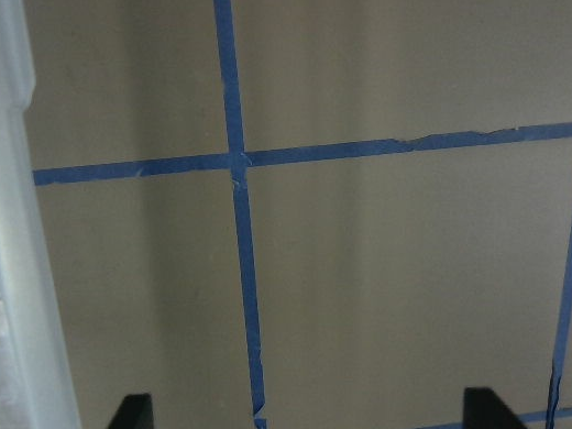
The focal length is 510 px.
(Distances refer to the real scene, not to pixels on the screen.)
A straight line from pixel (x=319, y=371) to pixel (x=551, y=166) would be 21.9 cm long.
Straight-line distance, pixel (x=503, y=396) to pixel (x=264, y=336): 20.5 cm.
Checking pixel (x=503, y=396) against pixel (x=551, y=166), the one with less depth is pixel (x=551, y=166).
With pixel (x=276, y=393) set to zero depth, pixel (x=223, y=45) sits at -8.6 cm.
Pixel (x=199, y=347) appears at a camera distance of 36.6 cm.
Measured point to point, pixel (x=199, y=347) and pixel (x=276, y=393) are 7.2 cm apart.
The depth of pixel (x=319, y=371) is 38.7 cm.
